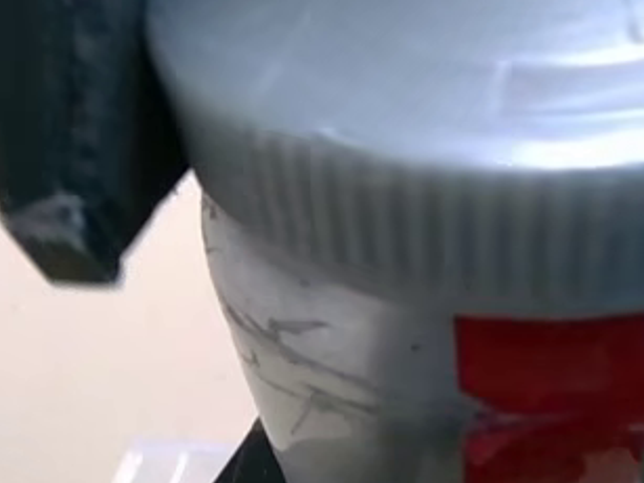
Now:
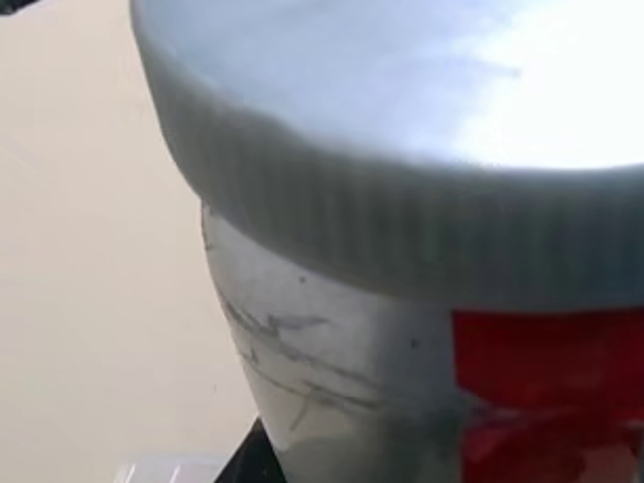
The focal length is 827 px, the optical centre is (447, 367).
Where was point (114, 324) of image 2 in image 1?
[119, 312]
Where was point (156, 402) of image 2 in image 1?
[161, 390]
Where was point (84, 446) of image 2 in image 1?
[89, 434]
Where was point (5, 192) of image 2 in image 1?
hidden
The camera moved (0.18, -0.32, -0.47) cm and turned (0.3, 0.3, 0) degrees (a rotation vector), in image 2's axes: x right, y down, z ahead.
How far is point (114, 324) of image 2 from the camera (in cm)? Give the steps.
Same point in image 1: (119, 312)
Lens distortion: small
Corrected for the turn = (119, 312) rotated by (-0.3, -0.3, 0) degrees = (114, 316)
Disparity in y = 316 - 324 = -8 px, too small to triangulate
Estimated depth ≈ 34.7 cm
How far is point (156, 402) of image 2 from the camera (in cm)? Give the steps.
Same point in image 1: (161, 390)
Lens distortion: small
Corrected for the turn = (161, 390) rotated by (-0.3, -0.3, 0) degrees = (156, 394)
Disparity in y = 394 - 402 = -8 px, too small to triangulate
Estimated depth ≈ 32.0 cm
